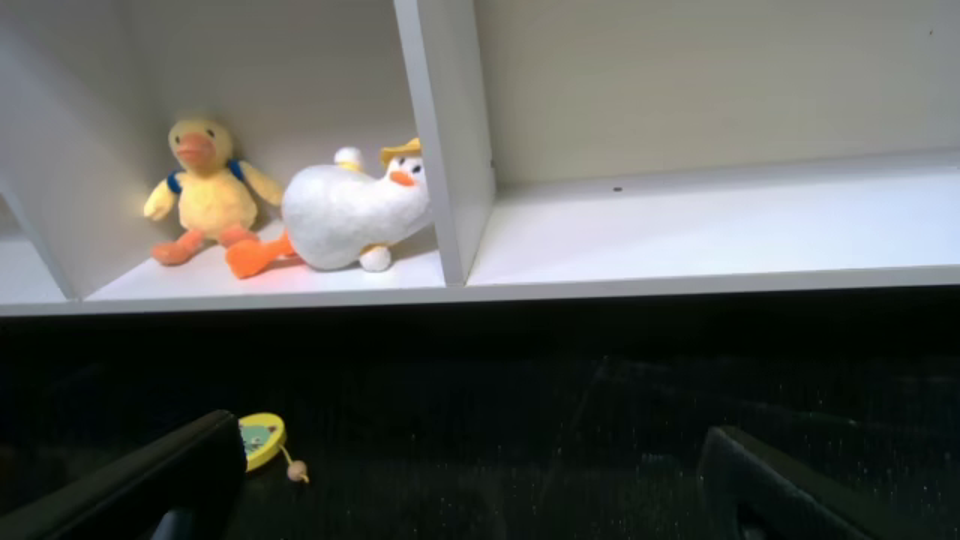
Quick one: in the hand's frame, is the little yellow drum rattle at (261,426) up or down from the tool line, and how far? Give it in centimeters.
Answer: Move 18.3cm down.
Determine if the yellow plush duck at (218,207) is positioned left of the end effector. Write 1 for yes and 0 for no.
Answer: 1
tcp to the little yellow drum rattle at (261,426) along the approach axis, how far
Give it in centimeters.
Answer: 17.5cm ahead.
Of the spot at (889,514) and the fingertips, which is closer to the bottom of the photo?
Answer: The spot at (889,514) is closer to the bottom edge than the fingertips.
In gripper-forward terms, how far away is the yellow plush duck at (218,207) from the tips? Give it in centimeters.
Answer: The yellow plush duck at (218,207) is 33.2cm ahead.
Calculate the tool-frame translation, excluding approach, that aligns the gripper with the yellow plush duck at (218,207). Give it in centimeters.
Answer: Move the gripper 23.6cm left and 8.0cm down.
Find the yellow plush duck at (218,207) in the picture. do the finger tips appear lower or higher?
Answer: The finger tips are lower in the picture.
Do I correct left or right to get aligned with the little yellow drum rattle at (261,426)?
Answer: Easy: left.
